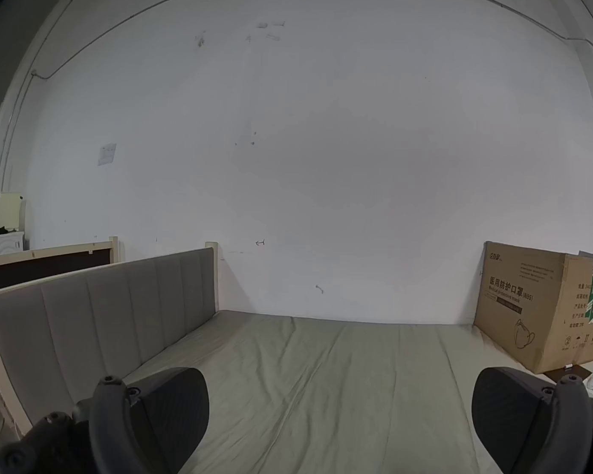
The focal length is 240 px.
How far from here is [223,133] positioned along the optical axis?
1317mm

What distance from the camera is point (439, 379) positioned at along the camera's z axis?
61.6cm

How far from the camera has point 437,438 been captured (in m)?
0.371

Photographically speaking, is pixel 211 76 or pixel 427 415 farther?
pixel 211 76

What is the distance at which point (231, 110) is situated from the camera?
4.287 feet

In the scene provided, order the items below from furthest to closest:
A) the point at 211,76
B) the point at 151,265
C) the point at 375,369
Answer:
the point at 211,76
the point at 151,265
the point at 375,369

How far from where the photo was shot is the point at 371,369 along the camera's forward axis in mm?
725

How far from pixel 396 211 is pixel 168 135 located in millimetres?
1475

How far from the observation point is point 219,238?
1.333 meters

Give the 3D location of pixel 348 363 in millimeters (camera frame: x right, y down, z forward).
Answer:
(176, 456, 781)

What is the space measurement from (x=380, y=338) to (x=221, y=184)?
3.788ft

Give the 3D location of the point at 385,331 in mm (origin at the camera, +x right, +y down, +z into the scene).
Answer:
(421, 462, 1057)

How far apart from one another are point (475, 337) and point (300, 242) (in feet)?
3.402

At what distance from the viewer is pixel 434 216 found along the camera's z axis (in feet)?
3.687

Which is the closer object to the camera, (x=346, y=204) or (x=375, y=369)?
(x=375, y=369)

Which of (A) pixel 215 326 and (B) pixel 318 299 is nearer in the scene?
(A) pixel 215 326

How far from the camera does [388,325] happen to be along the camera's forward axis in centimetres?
114.5

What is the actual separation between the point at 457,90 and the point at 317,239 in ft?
4.046

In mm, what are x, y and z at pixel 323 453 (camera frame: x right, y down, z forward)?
(35, 467, 382)

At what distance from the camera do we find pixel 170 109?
1.389 meters

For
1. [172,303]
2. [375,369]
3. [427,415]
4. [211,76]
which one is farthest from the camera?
[211,76]

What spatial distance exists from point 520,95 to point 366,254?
5.102ft

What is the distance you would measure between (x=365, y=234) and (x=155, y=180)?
1340mm
